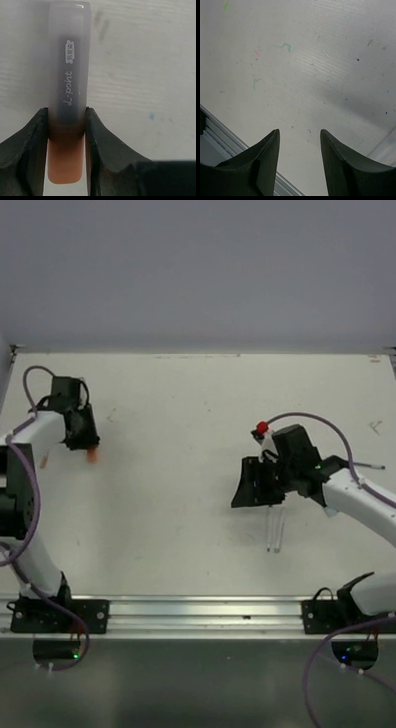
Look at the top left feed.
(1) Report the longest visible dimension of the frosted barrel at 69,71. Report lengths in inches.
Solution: Estimated 4 in.
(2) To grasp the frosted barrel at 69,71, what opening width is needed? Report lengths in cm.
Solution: Around 2 cm across.
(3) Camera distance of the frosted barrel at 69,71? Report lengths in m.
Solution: Its depth is about 0.13 m.
